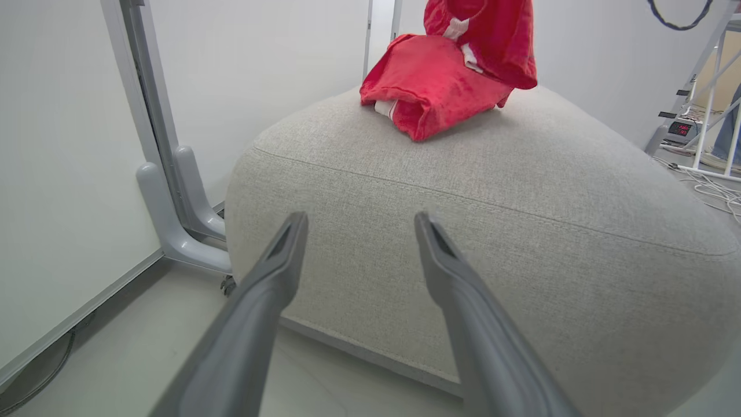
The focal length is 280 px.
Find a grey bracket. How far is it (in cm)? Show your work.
Location: (206, 223)
Opposite edges: (174, 151), (211, 236)
Span in the image = √((211 - 174)² + (236 - 151)²) = 93 px
Actual span ≈ 18.7 cm
Distance from the camera = focal length · actual span / span in the image = 280 · 18.7 / 93 = 56.3 cm
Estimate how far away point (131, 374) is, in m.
0.404
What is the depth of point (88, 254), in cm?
40.0
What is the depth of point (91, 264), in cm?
40.6
